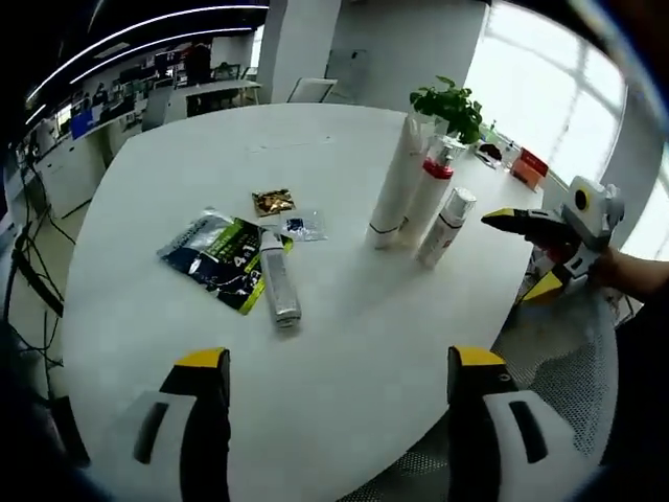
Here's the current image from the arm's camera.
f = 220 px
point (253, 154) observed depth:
45 cm.
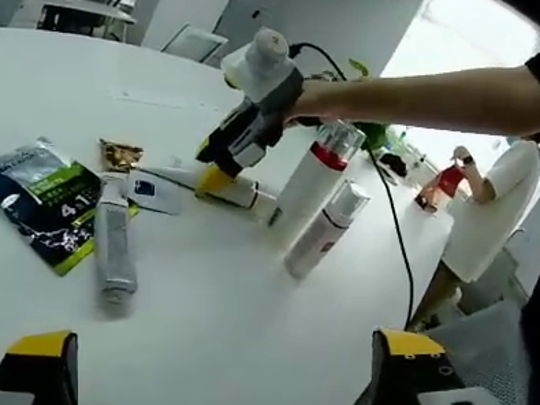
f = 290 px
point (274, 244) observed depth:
36 cm.
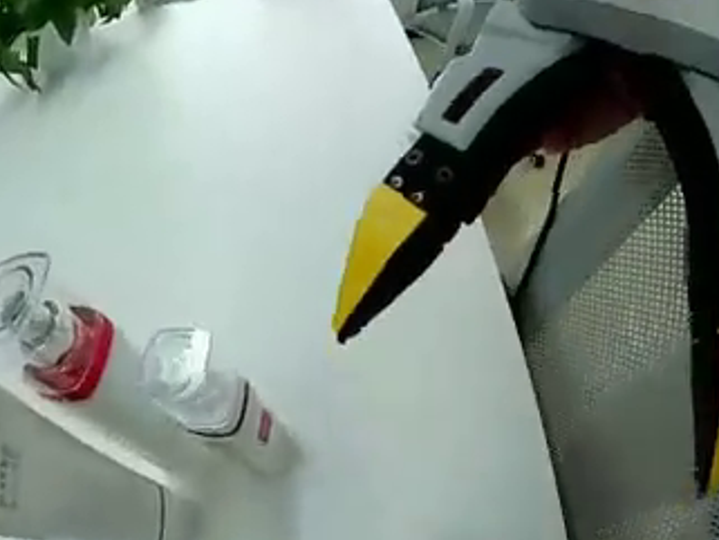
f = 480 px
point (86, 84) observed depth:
66 cm.
